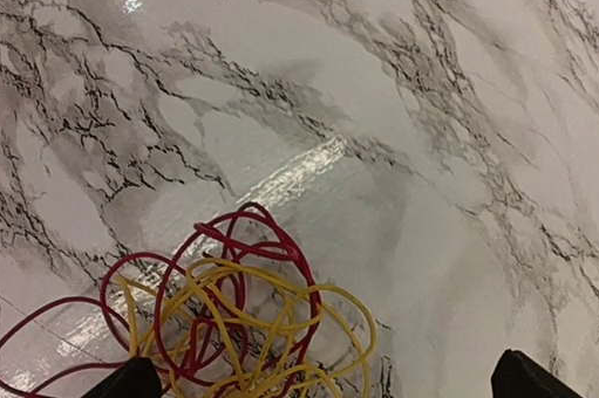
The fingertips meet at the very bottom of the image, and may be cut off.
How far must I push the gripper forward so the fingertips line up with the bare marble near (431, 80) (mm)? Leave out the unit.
132
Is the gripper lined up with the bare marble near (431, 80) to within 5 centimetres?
Nope
